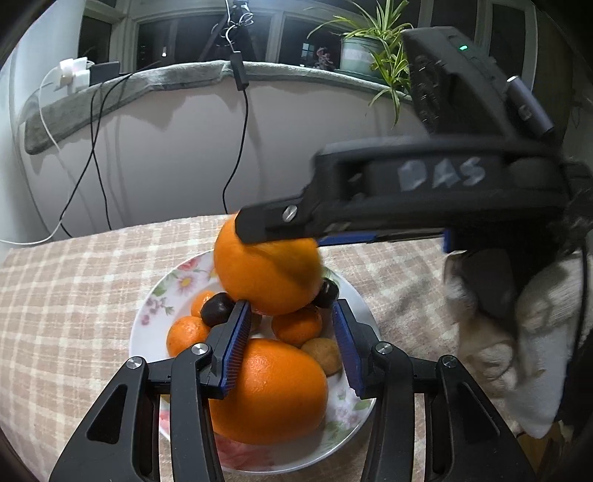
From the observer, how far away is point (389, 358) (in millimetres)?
71

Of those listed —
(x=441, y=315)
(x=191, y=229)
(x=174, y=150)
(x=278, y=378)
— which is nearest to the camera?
(x=278, y=378)

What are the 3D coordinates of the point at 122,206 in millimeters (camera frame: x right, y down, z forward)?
(-338, -79, 358)

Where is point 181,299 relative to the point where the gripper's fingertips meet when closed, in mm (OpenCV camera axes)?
(-88, 7, 32)

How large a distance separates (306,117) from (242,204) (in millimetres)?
215

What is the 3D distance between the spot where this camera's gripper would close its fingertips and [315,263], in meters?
0.029

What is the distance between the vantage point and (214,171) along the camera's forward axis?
387mm

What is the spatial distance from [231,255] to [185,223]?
0.174 m

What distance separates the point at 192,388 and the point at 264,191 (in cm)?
42.6

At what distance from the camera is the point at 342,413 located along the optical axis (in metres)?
0.113

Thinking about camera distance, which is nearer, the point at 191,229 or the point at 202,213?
the point at 191,229

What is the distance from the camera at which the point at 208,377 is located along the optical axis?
2.68 inches

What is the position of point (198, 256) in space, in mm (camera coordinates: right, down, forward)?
(-79, 9, 182)

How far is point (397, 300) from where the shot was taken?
216mm

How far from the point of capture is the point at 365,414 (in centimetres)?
10.7

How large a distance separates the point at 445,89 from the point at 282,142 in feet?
1.173

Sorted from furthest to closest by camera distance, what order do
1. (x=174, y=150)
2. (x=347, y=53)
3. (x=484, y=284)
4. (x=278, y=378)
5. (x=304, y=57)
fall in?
1. (x=304, y=57)
2. (x=347, y=53)
3. (x=174, y=150)
4. (x=278, y=378)
5. (x=484, y=284)

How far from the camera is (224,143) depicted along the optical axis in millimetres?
358

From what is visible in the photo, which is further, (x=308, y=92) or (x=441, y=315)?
(x=308, y=92)

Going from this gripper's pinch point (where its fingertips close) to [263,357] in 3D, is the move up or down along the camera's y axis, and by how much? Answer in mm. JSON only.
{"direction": "down", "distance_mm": 19}

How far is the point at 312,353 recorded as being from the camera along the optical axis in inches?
5.35

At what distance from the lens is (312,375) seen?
103 millimetres

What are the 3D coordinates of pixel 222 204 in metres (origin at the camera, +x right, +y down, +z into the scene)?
(-0.139, -0.084, 0.439)

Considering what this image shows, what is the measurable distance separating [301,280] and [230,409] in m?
0.079

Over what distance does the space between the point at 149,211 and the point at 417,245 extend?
18.91 inches

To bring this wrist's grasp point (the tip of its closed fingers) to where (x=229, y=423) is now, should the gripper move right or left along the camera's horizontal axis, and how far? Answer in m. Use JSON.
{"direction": "left", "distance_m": 0.029}

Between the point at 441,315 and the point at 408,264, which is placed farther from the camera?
the point at 408,264
